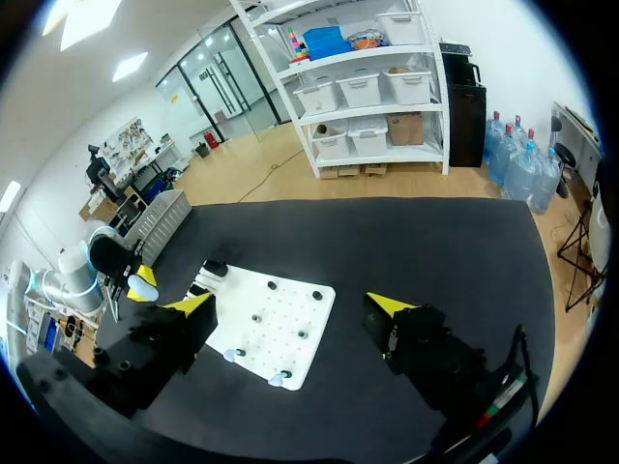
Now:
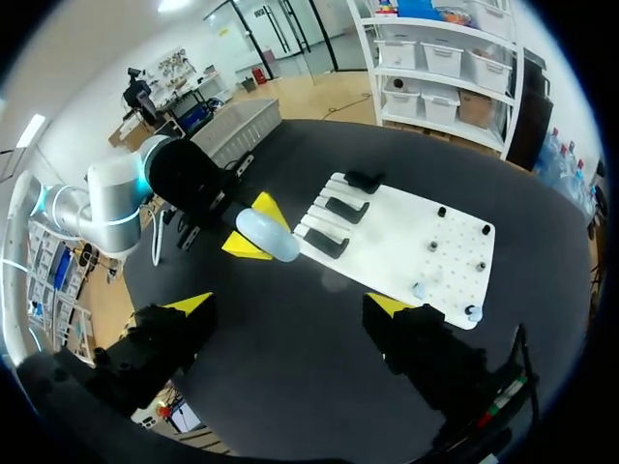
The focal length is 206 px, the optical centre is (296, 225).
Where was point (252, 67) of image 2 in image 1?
[204, 131]
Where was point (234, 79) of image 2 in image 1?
[189, 146]
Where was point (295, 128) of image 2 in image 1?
[197, 215]
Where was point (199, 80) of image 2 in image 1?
[157, 150]
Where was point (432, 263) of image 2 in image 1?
[257, 332]
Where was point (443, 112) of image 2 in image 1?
[373, 143]
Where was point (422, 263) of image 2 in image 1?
[249, 332]
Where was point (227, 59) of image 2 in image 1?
[180, 126]
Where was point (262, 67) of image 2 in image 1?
[212, 130]
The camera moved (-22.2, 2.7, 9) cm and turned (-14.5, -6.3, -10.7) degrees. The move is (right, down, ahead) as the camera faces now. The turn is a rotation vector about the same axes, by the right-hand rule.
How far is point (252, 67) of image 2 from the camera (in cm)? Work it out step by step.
In image 1: (204, 131)
Lens distortion: too large to triangulate
Estimated depth ≈ 340.2 cm
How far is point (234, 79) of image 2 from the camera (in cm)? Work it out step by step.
In image 1: (189, 146)
Lens distortion: too large to triangulate
Estimated depth ≈ 368.9 cm
